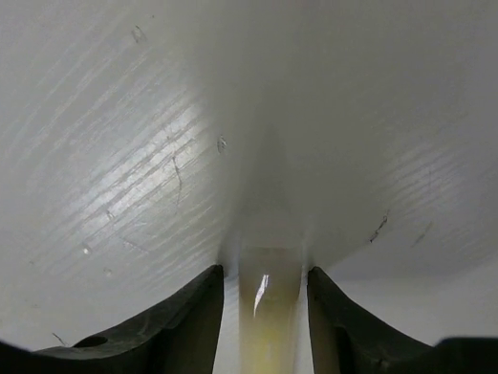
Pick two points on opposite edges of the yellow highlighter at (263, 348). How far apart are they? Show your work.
Actual span ~ 2.3 cm
Endpoints: (240, 348), (293, 348)
Apparent span = 293 - 240 = 53 px
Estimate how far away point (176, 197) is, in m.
0.134
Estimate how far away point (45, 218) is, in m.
0.139
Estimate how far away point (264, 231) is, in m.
0.141
